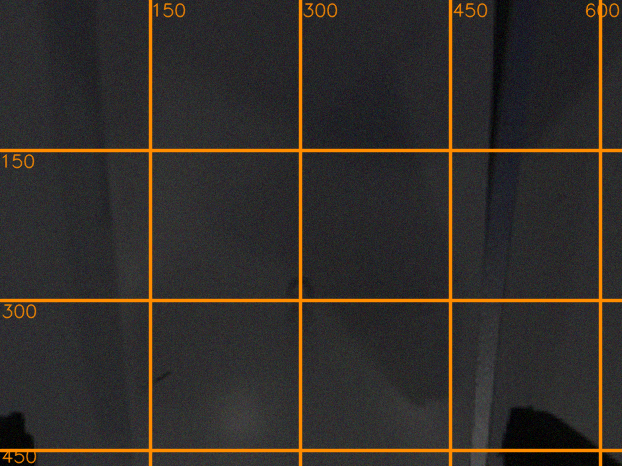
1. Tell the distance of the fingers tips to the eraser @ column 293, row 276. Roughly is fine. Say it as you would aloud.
three centimetres
